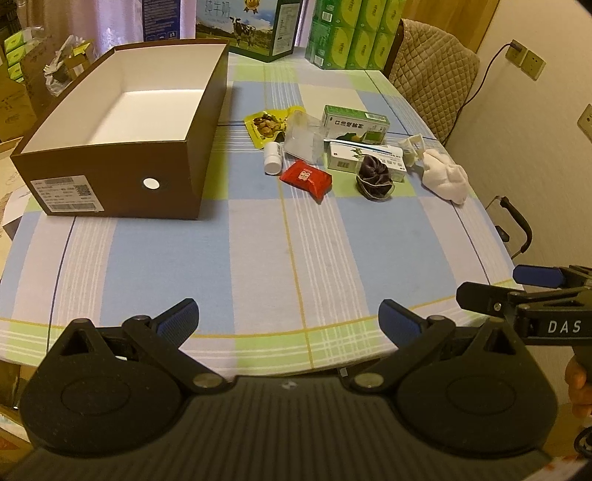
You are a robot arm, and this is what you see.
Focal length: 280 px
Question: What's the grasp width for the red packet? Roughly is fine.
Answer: about 34 millimetres

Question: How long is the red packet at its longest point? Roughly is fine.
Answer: about 63 millimetres

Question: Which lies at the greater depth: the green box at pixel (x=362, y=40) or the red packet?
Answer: the green box

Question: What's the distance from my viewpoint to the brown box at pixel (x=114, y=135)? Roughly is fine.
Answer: about 384 millimetres

